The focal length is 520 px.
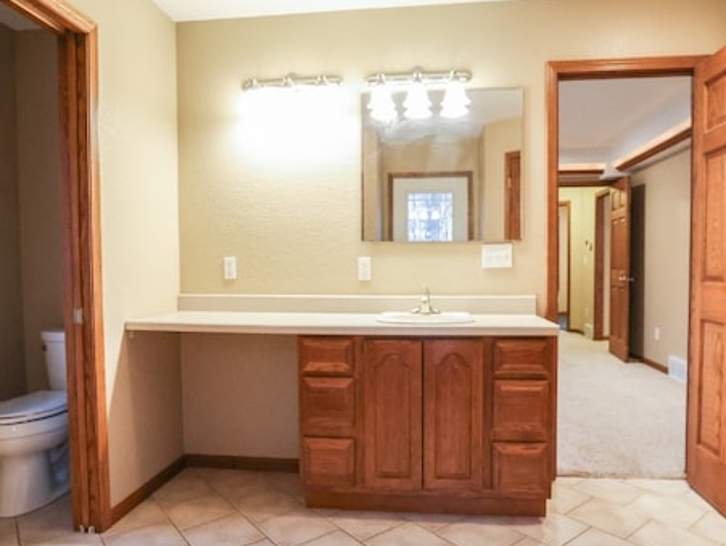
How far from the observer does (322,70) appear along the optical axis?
8.74ft

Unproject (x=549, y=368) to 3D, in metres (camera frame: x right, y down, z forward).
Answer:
(0.75, 0.38, 2.06)

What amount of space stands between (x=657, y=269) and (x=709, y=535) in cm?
383

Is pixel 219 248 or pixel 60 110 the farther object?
pixel 219 248

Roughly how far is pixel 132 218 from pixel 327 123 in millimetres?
1025

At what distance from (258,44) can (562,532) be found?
8.65 ft

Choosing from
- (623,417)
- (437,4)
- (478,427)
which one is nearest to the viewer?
(478,427)

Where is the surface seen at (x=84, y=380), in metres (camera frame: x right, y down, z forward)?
(-1.10, 0.43, 2.07)

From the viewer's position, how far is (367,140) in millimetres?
2619

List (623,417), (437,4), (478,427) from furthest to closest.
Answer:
(623,417)
(437,4)
(478,427)

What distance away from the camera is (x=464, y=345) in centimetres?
208

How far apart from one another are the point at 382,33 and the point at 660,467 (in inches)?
103

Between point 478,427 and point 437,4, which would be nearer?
point 478,427

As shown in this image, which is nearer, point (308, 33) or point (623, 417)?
point (308, 33)

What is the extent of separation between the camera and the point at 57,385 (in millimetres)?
2610

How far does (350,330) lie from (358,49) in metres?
1.42

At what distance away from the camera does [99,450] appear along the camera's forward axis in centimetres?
206

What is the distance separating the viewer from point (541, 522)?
209cm

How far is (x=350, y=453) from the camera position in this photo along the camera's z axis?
2141mm

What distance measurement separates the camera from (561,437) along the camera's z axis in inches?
125

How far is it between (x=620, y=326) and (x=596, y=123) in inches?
87.7

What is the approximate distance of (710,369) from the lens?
2.24 m

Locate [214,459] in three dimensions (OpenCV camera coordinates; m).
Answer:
(-0.79, 1.00, 2.74)
